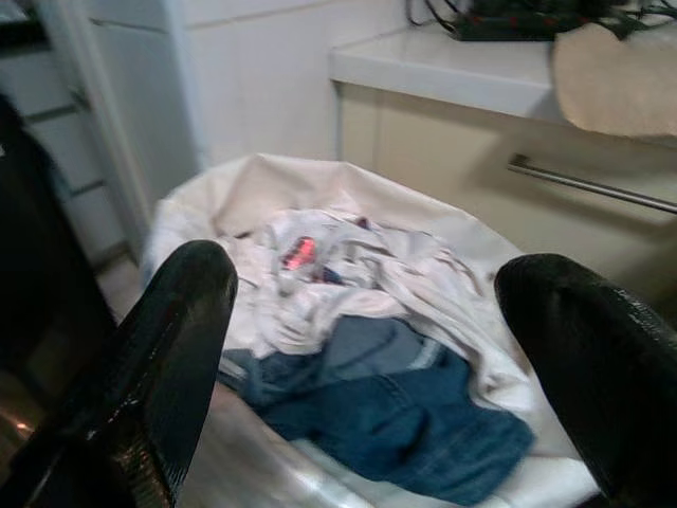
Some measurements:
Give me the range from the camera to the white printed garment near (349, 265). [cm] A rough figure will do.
36 cm
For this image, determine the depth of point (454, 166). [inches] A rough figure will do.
20 in
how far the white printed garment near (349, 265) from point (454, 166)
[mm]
227 mm
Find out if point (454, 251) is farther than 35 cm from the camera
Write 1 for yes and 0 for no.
1
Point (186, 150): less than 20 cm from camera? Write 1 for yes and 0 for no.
0
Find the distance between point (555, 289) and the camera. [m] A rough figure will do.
0.08 m
